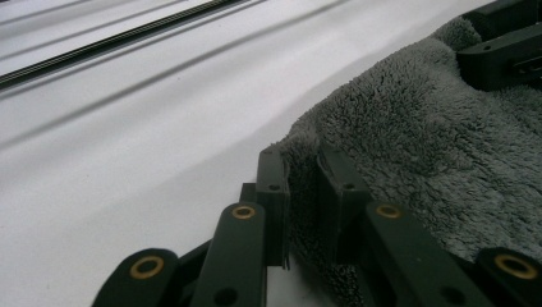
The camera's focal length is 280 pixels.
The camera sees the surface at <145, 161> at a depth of 4.3 inches.
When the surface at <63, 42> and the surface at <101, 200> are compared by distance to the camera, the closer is the surface at <101, 200>.
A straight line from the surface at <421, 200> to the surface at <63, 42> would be 6.3 inches long.
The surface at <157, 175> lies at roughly 4.3 inches from the camera.
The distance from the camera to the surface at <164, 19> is 5.5 inches.
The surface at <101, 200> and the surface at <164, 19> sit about 3.7 inches from each other.
